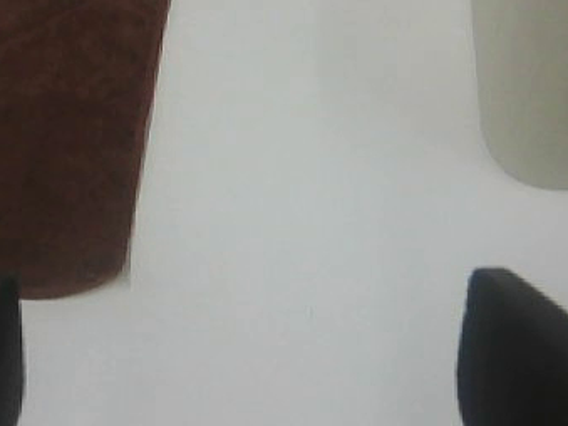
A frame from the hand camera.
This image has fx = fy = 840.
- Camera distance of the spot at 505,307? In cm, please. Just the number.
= 10.8
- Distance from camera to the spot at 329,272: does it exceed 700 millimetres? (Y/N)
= N
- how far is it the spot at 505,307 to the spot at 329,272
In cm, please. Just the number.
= 30.0
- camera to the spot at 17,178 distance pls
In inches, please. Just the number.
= 16.7
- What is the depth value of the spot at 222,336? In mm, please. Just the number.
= 396
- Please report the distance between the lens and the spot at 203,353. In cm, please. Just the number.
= 39.3
